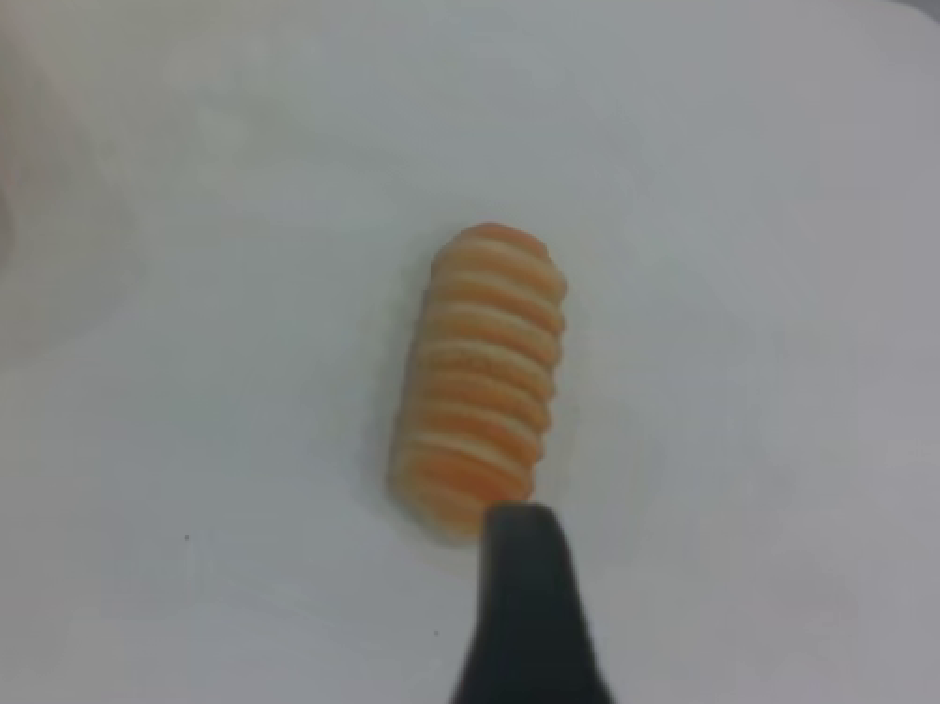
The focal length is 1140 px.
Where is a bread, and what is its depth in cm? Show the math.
Location: (480, 388)
Opposite edges: (409, 369), (551, 395)
Size in the image = √((551 - 409)² + (395 - 369)²) = 144 px
Real size ≈ 5.9 cm
Distance from the camera = focal length × real size / size in the image = 1140 × 5.9 / 144 = 46.7 cm
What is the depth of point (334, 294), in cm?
52.2
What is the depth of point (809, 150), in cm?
60.2
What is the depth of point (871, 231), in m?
0.577
